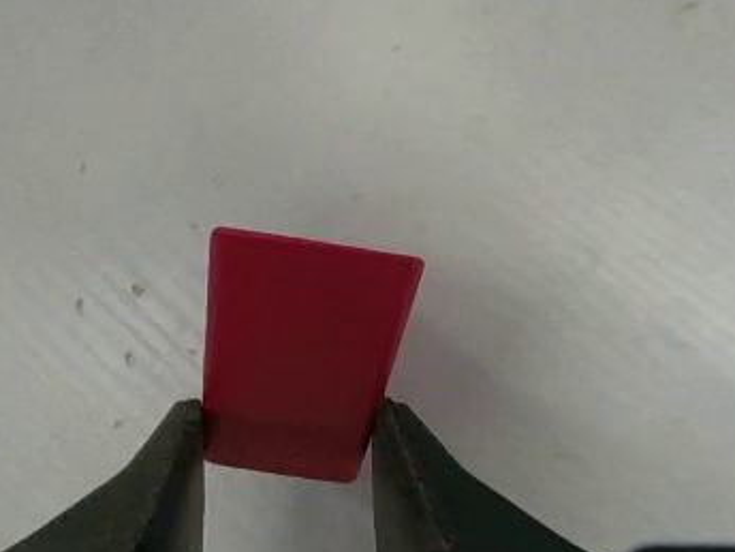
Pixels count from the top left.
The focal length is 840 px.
### open gripper how much for the red block located at [304, 315]?
3.1 centimetres.

### How far does the red block located at [304, 315] lie from the point of view of this shot?
13.5 centimetres.

